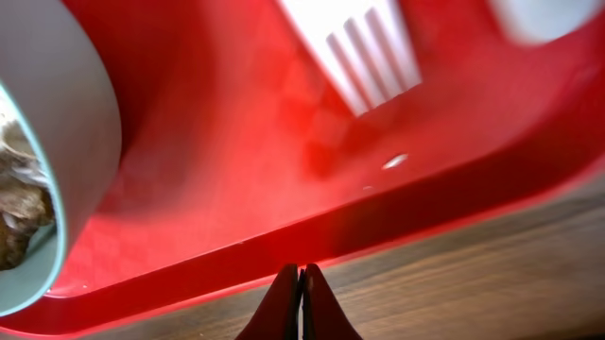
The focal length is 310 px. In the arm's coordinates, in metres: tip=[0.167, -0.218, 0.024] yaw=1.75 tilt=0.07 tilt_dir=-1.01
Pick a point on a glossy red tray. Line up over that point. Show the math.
Glossy red tray: at (255, 189)
Where the gripper would land: (306, 218)
Offset right in the picture ≈ -0.020 m
Offset up in the picture ≈ 0.012 m
Picture right, in the arm's axes = (cos(yaw), sin(yaw)) = (cos(1.75), sin(1.75)) = (-0.178, 0.984)
Picture up, in the arm's axes = (-sin(yaw), cos(yaw)) = (-0.984, -0.178)
Move = offset right × picture right + offset up × picture up = -0.020 × (-0.178, 0.984) + 0.012 × (-0.984, -0.178) = (-0.008, -0.022) m
New position = tip + move = (0.167, -0.218) + (-0.008, -0.022) = (0.159, -0.240) m
Length of the move = √((-0.008)² + (-0.022)²) = 0.023 m
Lined up already (within 0.02 m)? 0.023 ≥ 0.02, so no
